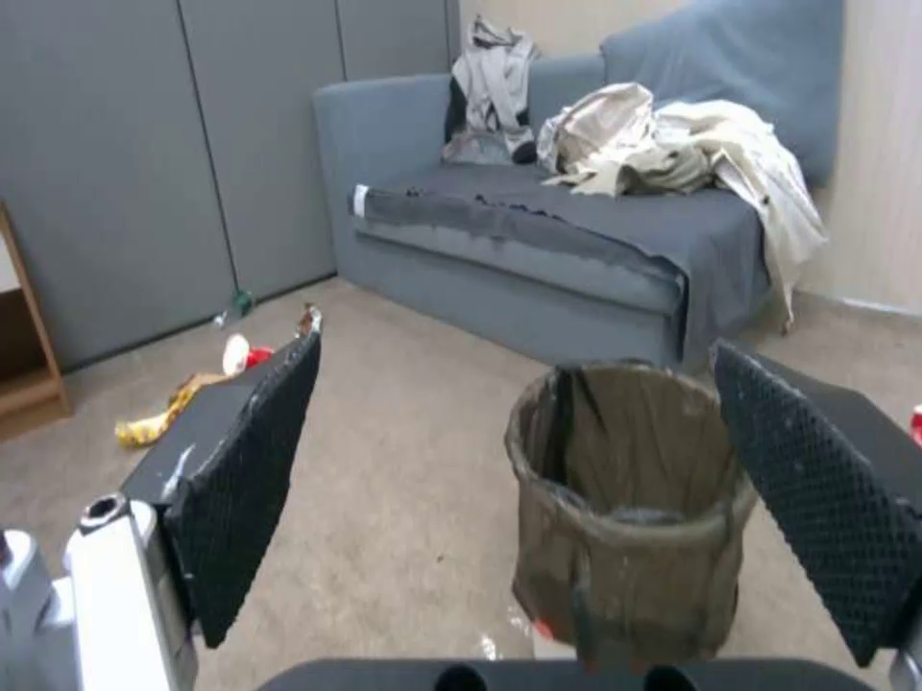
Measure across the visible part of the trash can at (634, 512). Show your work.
True span ≈ 20.6 cm
Edge pixels: (519, 519), (752, 506)
Span in pixels = √((752 - 519)² + (519 - 506)²) = 233 px
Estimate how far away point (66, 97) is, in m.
1.32
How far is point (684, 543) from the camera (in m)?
0.37
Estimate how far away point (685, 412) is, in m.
0.55
